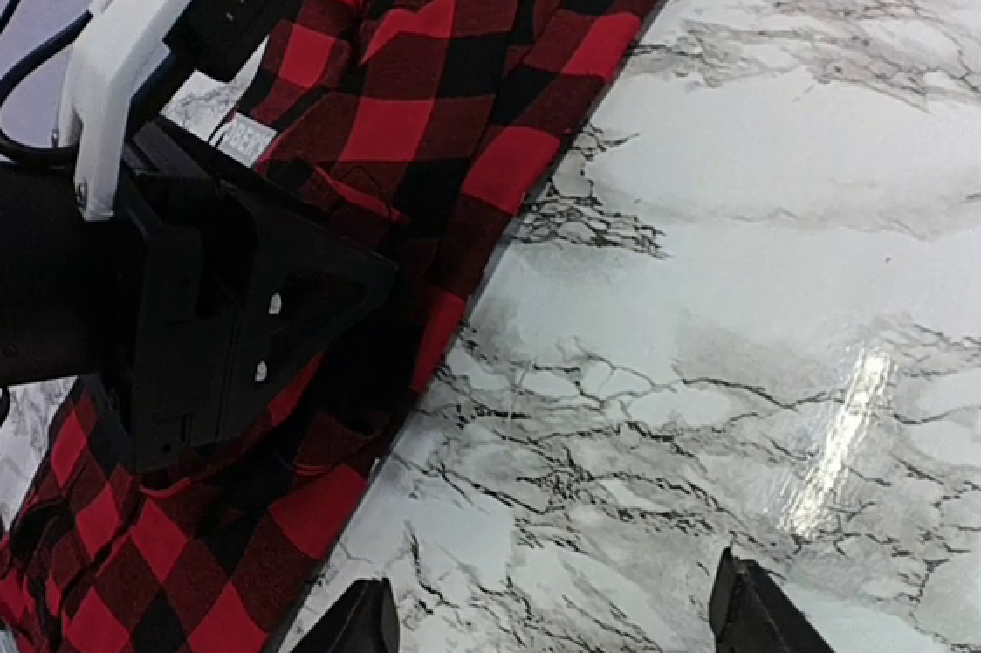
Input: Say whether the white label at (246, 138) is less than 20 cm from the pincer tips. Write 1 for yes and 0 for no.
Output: 0
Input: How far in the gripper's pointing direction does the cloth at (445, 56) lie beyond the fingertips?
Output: The cloth at (445, 56): 0.242 m.
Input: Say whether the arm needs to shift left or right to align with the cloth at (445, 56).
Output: Left, I think.
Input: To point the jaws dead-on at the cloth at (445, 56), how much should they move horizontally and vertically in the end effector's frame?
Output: Move the gripper 0.043 m left and 0.076 m up.
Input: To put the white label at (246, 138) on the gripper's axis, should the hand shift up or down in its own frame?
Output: Move up.
